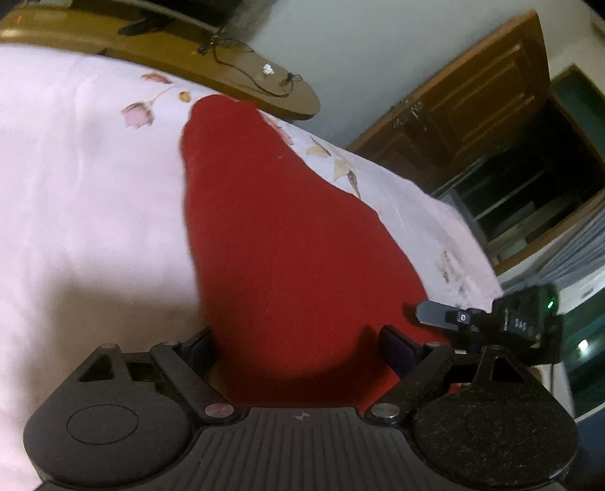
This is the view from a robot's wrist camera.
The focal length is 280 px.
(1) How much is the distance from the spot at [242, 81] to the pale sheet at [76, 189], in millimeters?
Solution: 590 millimetres
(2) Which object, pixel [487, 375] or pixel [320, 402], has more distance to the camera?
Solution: pixel [320, 402]
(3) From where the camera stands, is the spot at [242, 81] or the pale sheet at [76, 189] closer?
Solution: the pale sheet
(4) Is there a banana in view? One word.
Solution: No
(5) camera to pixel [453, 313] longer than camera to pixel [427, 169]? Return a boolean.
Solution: false
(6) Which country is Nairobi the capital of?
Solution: Kenya
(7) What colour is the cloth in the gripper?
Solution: Red
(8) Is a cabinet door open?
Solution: Yes, a brown cabinet door is open.
